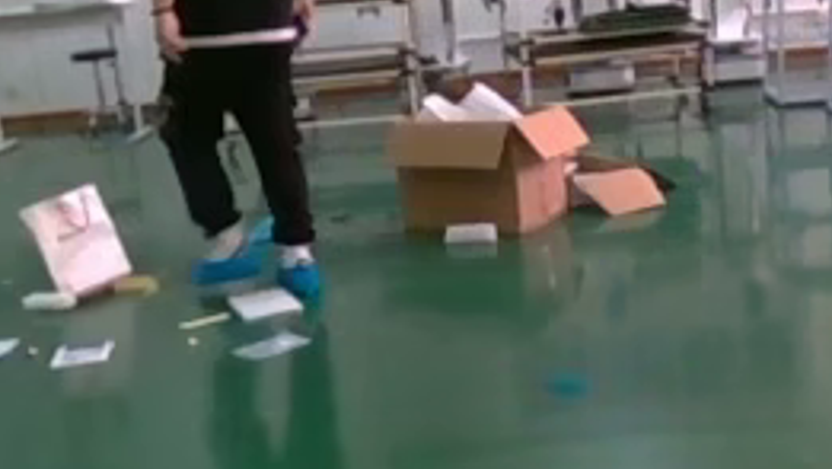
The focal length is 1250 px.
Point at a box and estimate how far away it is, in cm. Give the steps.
Position in the image: (479, 167)
Edges: (398, 181), (567, 169)
Size in the image = √((567 - 398)² + (181 - 169)²) = 169 px
Physical size ≈ 60.7 cm
Depth = focal length · physical size / size in the image = 1250 · 60.7 / 169 = 449.0 cm
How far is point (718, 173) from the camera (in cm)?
546.3
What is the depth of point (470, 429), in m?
3.007
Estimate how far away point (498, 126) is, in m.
4.250
